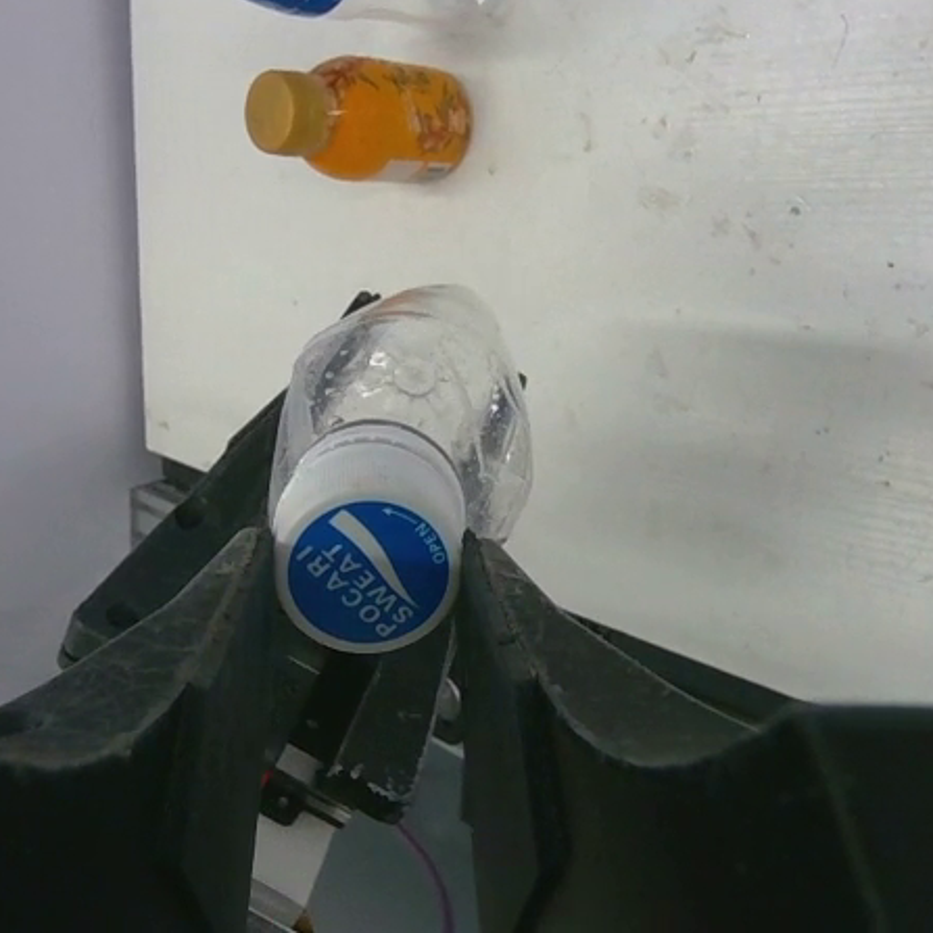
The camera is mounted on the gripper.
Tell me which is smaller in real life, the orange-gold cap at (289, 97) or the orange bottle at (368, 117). orange-gold cap
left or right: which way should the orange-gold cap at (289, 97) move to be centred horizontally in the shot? right
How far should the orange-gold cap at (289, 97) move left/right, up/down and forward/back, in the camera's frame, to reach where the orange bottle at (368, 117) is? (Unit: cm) right 3.7, down 0.2 and forward 2.3
